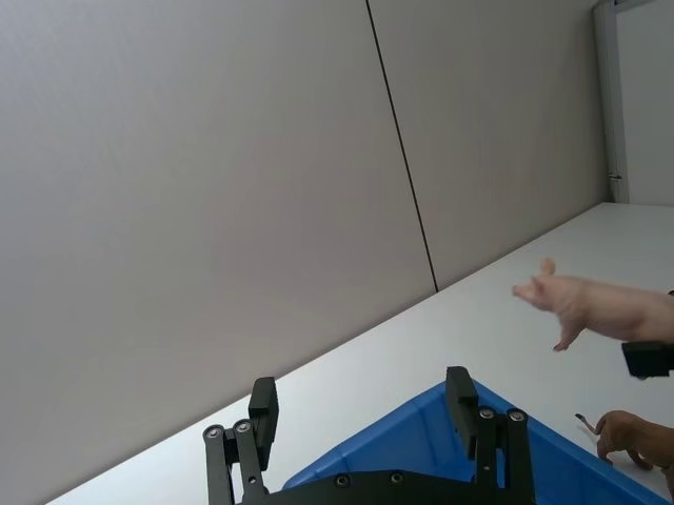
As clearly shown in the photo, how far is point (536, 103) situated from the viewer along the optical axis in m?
0.687

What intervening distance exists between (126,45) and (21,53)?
0.301 ft

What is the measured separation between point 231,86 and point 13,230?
0.268 metres

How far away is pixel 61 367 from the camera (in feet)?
1.409

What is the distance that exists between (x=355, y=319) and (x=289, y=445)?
8.41 inches

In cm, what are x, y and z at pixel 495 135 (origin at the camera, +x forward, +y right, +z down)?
(65.9, 25.0, -17.7)

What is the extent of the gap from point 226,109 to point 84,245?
21.3 centimetres

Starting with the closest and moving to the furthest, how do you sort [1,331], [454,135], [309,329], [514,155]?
[1,331], [309,329], [454,135], [514,155]

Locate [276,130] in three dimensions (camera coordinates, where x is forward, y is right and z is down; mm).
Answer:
(507, -76, -141)

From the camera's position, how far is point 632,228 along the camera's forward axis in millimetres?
669

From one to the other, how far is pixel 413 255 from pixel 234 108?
32.5 cm

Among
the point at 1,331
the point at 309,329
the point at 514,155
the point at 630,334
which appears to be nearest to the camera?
the point at 630,334

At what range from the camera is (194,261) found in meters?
0.482

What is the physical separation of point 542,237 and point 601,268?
0.524 feet

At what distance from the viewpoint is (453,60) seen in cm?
60.3

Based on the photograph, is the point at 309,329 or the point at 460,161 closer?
the point at 309,329

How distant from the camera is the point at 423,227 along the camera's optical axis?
0.628m

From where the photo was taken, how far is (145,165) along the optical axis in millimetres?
449

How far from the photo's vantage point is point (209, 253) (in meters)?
0.489

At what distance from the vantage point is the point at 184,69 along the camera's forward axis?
45.2 centimetres

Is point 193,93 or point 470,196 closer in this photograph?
point 193,93

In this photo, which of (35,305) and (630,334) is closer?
(630,334)

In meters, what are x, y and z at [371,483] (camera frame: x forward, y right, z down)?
(0.123, 0.010, 0.071)
